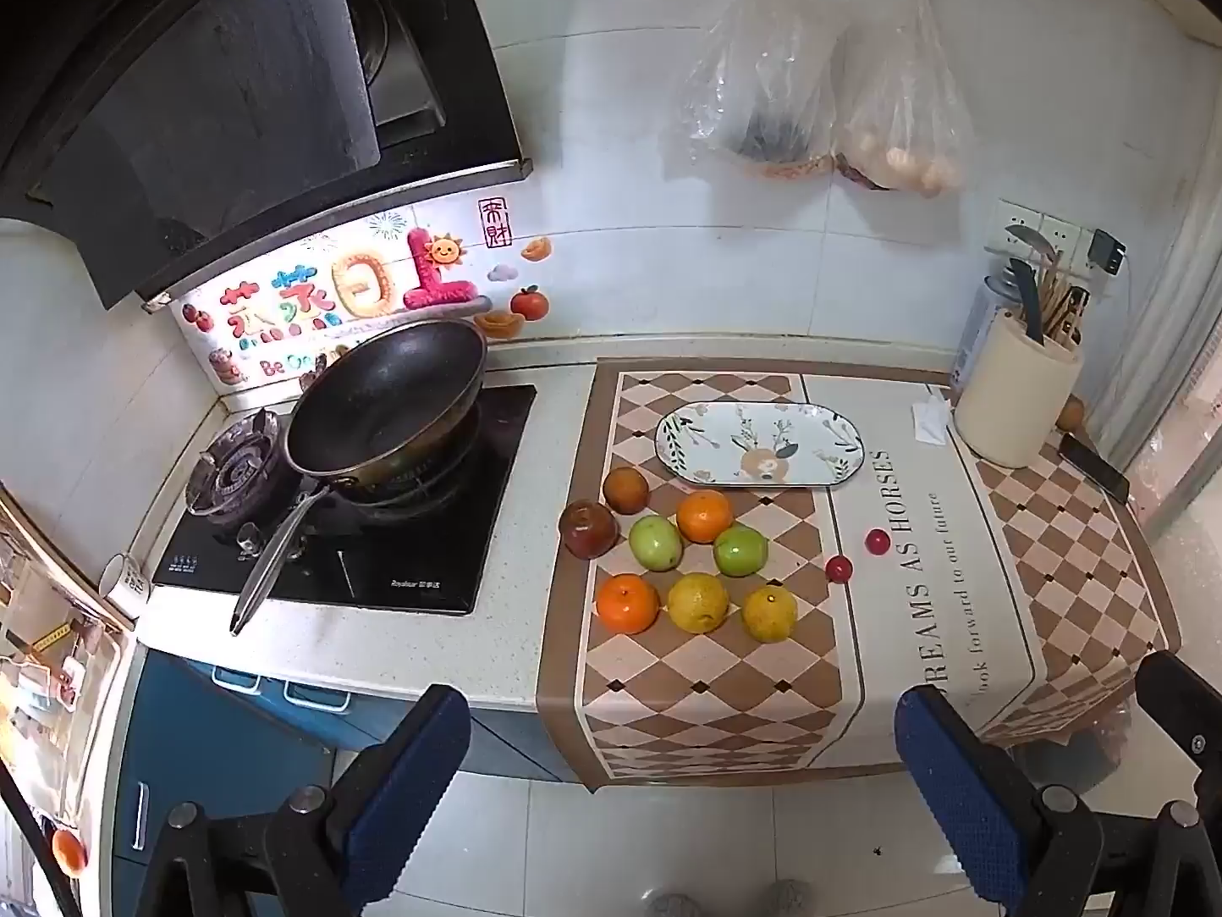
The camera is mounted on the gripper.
> If someone looks at this photo as it is, which side, right or left, should they search for the black wok?
Left
> If the black wok were pushed directly toward the centre of the photo, which way would it move in the image, right or left?
Right
> Scanning the photo from its left edge to its right, does the centre come before or after the beige utensil holder @ <1021, 383>?
Before
